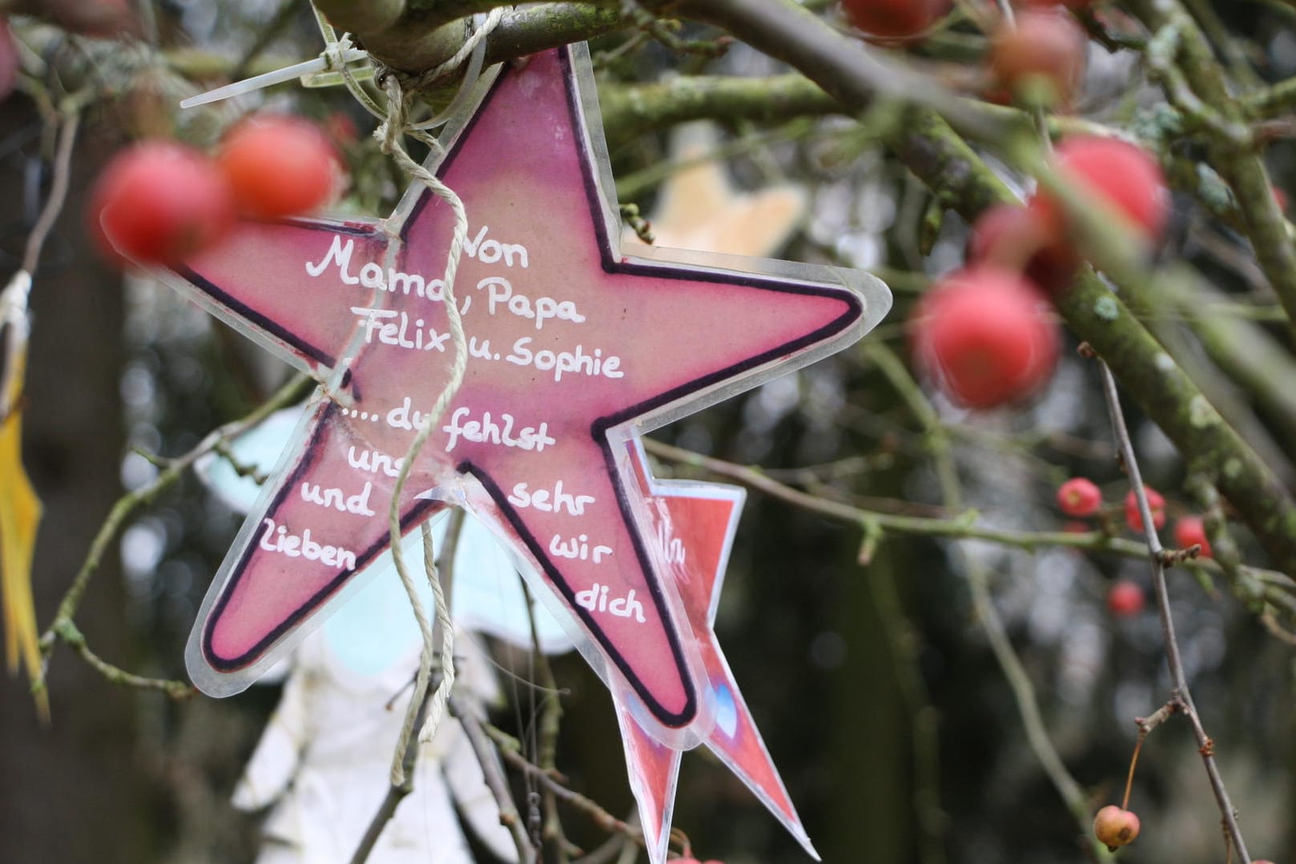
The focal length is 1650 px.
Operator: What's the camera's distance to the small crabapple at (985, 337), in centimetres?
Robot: 21.1 centimetres, roughly.
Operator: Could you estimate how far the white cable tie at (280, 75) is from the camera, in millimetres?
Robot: Somewhere near 295 millimetres.
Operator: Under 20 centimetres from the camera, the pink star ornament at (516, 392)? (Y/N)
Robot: N
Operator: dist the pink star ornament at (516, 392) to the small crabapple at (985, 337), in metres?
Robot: Roughly 0.114 metres.
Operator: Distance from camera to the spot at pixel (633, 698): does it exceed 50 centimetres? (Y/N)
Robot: N
